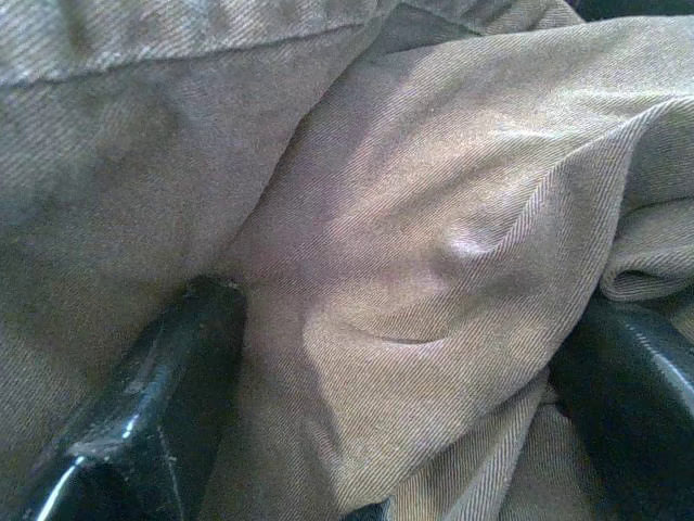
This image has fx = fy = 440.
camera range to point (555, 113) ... 8.7 cm
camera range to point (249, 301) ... 9.6 cm
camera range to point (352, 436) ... 7.9 cm
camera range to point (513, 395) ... 7.9 cm
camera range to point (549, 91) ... 9.2 cm
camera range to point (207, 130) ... 7.1 cm
